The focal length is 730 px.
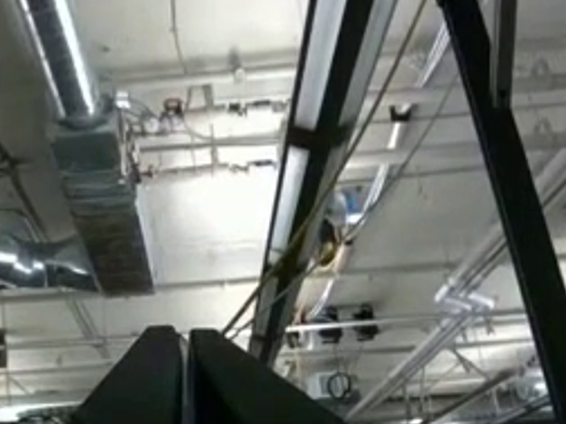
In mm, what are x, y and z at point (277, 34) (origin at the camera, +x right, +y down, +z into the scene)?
(-31, -605, 2558)

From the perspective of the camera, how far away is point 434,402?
5301 mm

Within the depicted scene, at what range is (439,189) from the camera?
11.921ft

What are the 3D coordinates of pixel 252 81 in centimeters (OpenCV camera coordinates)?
(-12.2, -47.9, 273.5)

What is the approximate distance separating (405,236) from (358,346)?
1.322 metres

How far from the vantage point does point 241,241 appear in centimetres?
367.1

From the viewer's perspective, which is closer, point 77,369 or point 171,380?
point 171,380

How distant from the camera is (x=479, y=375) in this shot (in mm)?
5162

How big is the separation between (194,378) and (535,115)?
334.4 centimetres

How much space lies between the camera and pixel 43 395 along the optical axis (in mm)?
4710

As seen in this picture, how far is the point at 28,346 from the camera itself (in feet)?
14.693

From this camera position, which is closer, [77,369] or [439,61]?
[439,61]

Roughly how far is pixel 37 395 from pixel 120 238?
7.104ft

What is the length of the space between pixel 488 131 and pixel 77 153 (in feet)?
6.530

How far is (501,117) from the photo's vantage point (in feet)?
2.854

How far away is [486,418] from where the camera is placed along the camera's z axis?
17.274 feet

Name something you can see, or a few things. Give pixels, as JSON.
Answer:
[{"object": "ceiling", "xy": [212, 288]}]
